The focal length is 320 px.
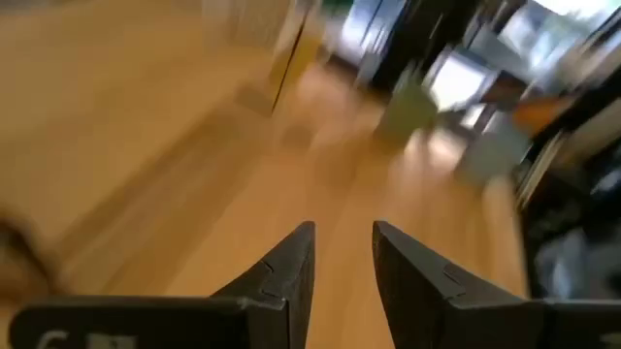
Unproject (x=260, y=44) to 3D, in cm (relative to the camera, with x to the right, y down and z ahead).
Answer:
(-6.6, -16.6, 38.9)

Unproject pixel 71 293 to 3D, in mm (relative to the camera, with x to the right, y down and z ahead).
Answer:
(-226, 108, 290)

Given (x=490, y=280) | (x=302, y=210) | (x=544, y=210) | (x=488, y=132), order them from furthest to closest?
(x=544, y=210), (x=488, y=132), (x=490, y=280), (x=302, y=210)

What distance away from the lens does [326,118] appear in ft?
1.94

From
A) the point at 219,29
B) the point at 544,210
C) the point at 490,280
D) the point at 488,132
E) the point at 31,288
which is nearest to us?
the point at 31,288

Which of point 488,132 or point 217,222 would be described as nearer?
point 217,222

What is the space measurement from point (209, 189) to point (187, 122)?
0.15m

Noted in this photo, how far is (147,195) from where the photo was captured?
1.228 feet

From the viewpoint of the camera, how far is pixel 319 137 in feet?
1.81

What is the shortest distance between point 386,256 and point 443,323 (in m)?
0.03

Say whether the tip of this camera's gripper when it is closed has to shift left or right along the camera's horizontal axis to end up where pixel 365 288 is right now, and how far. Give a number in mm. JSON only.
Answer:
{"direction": "right", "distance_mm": 56}

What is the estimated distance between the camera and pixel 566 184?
0.72 m

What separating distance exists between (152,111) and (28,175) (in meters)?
0.10

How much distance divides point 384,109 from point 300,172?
0.30 metres

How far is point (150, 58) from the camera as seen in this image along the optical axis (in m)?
0.30

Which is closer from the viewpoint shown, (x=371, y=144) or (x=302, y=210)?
(x=302, y=210)

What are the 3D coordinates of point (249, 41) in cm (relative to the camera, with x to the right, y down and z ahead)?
(-7.8, -16.8, 38.4)

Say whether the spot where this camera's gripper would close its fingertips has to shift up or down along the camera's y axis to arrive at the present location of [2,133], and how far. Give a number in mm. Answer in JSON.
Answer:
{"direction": "up", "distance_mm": 49}

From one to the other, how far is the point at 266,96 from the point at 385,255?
1.706ft

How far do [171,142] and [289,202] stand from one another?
0.695ft

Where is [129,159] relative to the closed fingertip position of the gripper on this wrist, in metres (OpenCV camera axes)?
(-0.145, -0.033, 0.120)

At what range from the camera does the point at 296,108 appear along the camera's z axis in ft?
1.89

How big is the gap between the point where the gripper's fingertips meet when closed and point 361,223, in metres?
0.36

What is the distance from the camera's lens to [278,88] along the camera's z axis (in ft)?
1.96

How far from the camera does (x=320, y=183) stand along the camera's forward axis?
485 mm

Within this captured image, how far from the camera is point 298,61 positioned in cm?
58.4

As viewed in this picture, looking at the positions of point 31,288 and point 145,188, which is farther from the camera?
point 145,188
